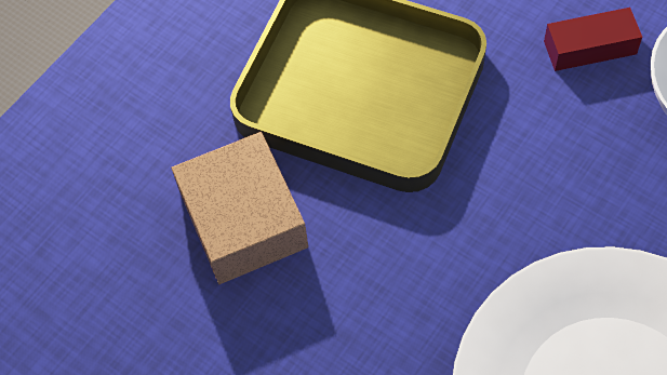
What's the camera depth reading for the block at pixel (592, 39)?
A. 213.3 cm B. 107.5 cm
=> B.
Determine whether the box at pixel (240, 208) is positioned at a distance of less than 60 cm from the camera.
A. Yes B. No
=> B.
how far apart the block at pixel (592, 39) and the surface at (139, 40)
A. 82.0 cm B. 154.1 cm C. 43.6 cm D. 289.4 cm
=> C.
What distance is the surface at (592, 152) from the camera at?
A. 163.4 cm B. 105.3 cm
=> B.
Depth estimate for the tray at pixel (360, 82), please.
A. 888.9 cm B. 109.5 cm C. 442.3 cm D. 220.1 cm
=> B.
Depth of the surface at (237, 181) from the viewer?
A. 99.9 cm B. 46.3 cm
=> A.
please estimate depth for the surface at (431, 99)
A. 108.3 cm B. 175.3 cm
=> A.
Can you tell how far the surface at (307, 22) is from the camera?
A. 205.7 cm B. 113.1 cm C. 62.1 cm D. 374.3 cm
=> B.
